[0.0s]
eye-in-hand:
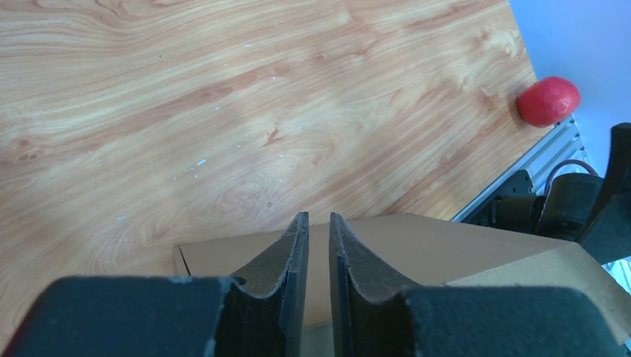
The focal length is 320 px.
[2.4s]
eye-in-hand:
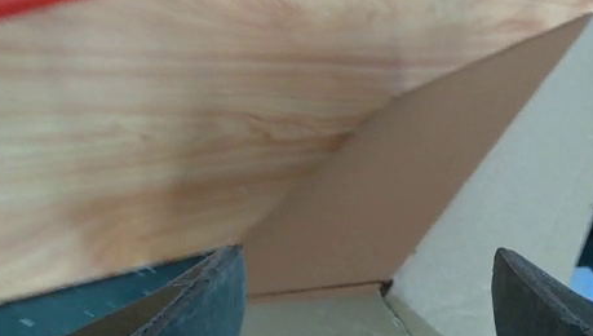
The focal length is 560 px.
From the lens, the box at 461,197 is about 8.1 inches away.
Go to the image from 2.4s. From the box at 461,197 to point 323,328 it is 2.9 inches.
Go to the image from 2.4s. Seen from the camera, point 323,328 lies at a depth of 8.3 inches.
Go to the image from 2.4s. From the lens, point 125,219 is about 13.9 inches away.
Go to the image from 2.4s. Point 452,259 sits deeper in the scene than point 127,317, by 3.8 inches.
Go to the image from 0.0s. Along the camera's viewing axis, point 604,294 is 7.8 inches out.
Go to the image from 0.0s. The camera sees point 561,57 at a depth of 22.6 inches.
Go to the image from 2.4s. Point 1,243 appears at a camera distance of 12.4 inches.
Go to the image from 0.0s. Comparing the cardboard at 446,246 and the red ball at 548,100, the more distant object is the red ball.
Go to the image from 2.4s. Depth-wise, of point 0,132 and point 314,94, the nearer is point 0,132.
